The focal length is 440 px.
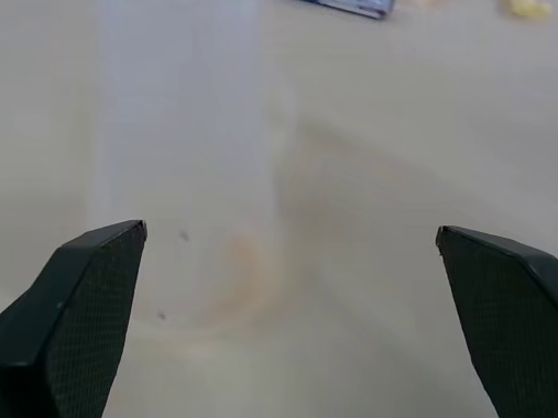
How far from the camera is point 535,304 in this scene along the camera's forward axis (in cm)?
7.0

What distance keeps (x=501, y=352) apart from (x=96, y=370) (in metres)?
0.069

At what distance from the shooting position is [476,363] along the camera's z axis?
8.5 centimetres

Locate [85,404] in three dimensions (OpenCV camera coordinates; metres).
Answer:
(-0.030, 0.030, 0.066)

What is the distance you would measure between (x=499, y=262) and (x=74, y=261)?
0.241 feet

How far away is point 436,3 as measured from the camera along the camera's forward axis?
1.793 ft

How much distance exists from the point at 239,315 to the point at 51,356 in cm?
11.4

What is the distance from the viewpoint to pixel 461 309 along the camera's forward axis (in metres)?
0.093

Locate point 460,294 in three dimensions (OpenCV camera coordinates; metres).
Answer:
(0.038, 0.018, 0.093)

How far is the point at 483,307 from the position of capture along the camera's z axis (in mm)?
84

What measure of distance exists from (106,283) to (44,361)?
0.071 feet

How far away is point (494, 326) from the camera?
0.262 ft

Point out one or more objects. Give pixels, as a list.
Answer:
- bottle [179, 144]

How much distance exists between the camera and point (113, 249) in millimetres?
81

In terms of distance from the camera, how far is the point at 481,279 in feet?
0.280
